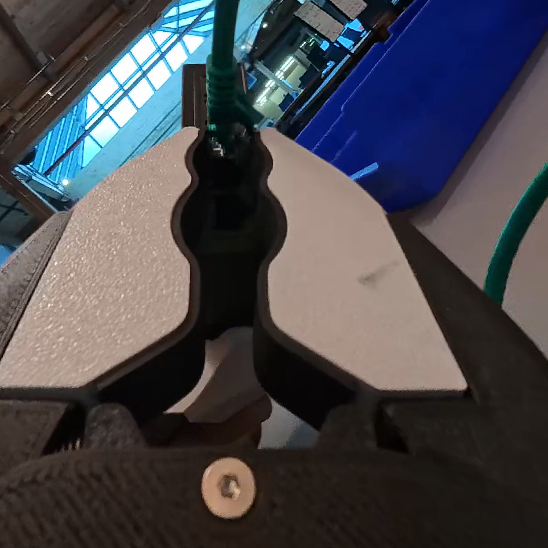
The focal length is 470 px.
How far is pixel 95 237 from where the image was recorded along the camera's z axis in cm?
8.6

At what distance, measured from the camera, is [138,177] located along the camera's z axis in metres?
0.100

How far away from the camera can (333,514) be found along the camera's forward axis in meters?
0.057

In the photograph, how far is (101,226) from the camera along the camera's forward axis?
0.088 metres

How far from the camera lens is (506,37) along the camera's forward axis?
1.285ft

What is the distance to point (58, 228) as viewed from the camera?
87 mm

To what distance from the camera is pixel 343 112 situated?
1.111ft
